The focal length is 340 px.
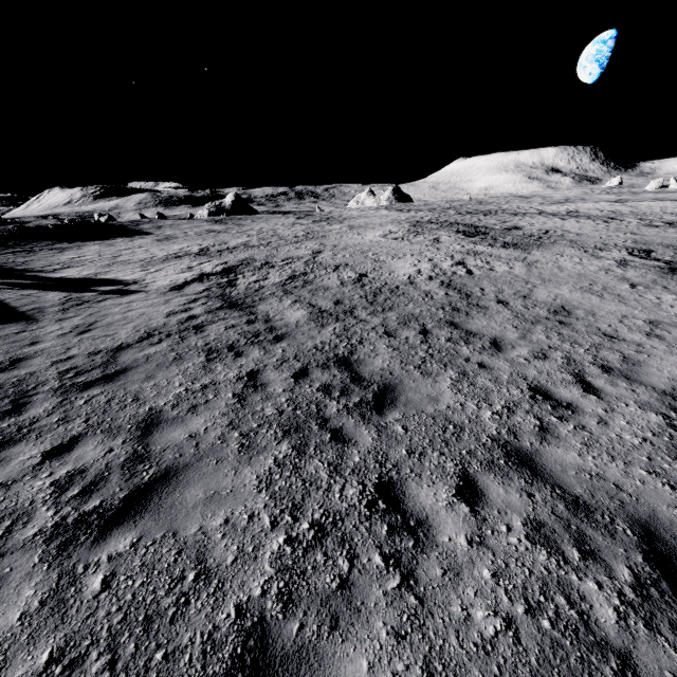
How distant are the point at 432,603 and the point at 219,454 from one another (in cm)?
326

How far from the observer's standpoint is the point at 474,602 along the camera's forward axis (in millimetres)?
3066

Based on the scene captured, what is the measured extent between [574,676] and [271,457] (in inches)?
146

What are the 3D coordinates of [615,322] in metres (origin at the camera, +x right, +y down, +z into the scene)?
(7.99, -0.47, 9.78)

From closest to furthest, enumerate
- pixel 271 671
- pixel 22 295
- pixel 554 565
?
pixel 271 671 → pixel 554 565 → pixel 22 295

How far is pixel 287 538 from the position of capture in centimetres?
366

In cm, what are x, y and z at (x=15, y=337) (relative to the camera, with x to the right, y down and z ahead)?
(-911, -1, 955)

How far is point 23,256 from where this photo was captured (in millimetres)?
27266

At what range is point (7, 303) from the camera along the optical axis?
13180 mm

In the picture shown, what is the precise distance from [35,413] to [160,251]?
1028 inches

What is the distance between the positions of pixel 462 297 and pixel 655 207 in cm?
4556

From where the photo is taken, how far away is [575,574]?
10.9ft

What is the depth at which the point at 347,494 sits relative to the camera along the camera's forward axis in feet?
13.9

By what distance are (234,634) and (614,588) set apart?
11.5ft

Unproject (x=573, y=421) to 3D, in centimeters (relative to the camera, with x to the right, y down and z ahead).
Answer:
(397, 140, 571)

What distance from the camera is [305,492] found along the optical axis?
14.0ft

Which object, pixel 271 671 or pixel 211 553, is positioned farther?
pixel 211 553

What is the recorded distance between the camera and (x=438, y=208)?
65750 mm

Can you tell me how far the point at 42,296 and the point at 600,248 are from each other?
29.2 meters

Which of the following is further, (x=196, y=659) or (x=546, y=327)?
(x=546, y=327)

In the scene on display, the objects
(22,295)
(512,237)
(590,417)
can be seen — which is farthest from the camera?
(512,237)

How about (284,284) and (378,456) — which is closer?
(378,456)

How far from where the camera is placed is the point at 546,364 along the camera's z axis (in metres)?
7.66
